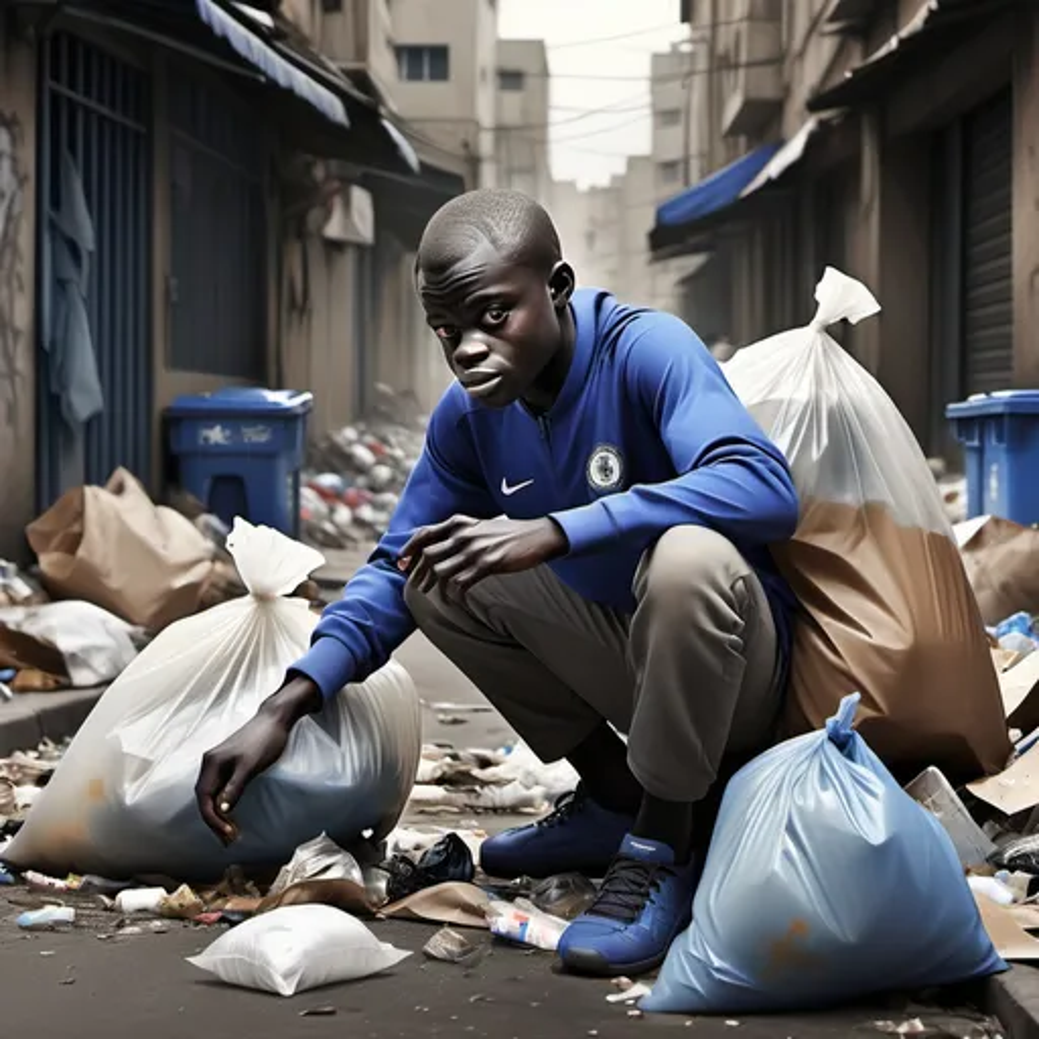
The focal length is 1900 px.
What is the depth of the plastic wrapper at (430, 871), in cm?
351.4
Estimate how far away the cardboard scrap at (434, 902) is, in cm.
333.2
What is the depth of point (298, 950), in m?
2.877
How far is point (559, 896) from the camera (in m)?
3.430
